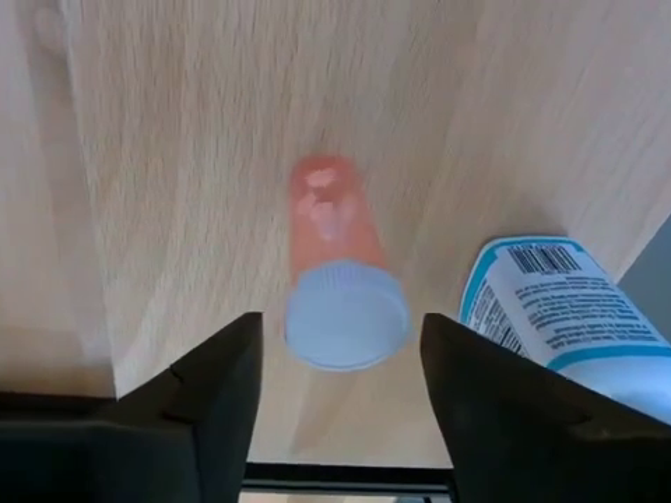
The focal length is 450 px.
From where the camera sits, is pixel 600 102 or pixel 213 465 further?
pixel 600 102

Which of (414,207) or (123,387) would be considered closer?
(414,207)

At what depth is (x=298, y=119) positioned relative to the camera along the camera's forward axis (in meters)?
0.132

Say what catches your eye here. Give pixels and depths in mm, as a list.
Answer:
- orange bottle (334,274): 103 mm
- white labelled bottle (571,322): 131 mm

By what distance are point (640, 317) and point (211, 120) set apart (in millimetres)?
136

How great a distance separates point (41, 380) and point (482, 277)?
249 mm

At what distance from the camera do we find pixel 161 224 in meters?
0.148

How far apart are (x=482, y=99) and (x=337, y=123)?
0.141 ft

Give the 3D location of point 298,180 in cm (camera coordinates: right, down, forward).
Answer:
(-1.2, -2.2, 14.0)

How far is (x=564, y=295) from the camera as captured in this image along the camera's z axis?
0.456ft

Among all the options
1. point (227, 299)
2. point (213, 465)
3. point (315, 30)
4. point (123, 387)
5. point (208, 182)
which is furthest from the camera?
point (123, 387)

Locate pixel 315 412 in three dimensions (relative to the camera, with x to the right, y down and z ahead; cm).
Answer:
(-1.1, 8.2, 22.8)

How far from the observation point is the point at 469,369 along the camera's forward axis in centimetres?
8.0

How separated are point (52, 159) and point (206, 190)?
8.0 centimetres

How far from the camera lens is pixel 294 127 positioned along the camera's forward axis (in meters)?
0.134

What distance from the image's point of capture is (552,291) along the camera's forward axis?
0.141m

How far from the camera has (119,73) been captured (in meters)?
0.117

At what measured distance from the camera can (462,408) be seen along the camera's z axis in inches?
3.28
